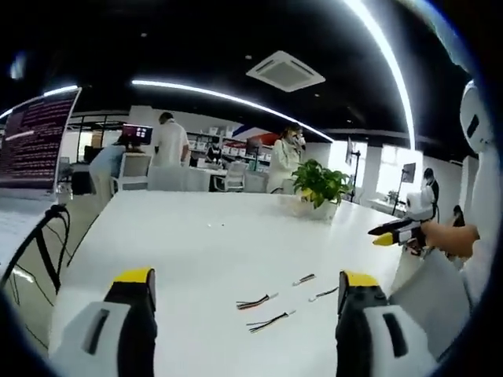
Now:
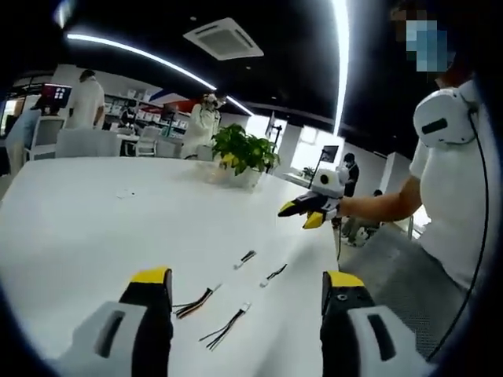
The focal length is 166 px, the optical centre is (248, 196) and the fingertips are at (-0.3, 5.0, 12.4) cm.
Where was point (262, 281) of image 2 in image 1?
[311, 297]
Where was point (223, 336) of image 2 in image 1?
[264, 327]
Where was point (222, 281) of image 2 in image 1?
[278, 292]
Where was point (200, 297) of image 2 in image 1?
[259, 299]
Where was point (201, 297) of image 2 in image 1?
[260, 299]
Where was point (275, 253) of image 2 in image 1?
[334, 277]
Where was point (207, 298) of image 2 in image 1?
[264, 300]
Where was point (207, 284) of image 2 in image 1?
[267, 293]
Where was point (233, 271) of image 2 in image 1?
[291, 287]
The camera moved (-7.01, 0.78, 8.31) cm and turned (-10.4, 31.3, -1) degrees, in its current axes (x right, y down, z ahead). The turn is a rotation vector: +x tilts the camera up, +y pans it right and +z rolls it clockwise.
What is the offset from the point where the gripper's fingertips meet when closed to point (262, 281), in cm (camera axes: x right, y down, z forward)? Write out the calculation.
Same point in image 1: (311, 297)
Lens distortion: too large to triangulate
Depth ~ 26.2 cm
Right of the camera ~ 2.4 cm
Down from the camera ~ 14.9 cm
From the fingertips = (right, down, depth) - fingertips = (2.4, 14.9, 26.2) - (-0.3, 5.0, 12.4) = (2.7, 9.9, 13.8) cm
If I closed now, would that point be between the fingertips? no
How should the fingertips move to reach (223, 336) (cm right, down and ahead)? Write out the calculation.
Same point in image 1: (264, 327)
Lens distortion: too large to triangulate
Depth ~ 14.2 cm
Right of the camera ~ -3.0 cm
Down from the camera ~ 16.6 cm
From the fingertips = (right, down, depth) - fingertips = (-3.0, 16.6, 14.2) - (-0.3, 5.0, 12.4) = (-2.7, 11.6, 1.8) cm
If I closed now, would that point be between the fingertips? no
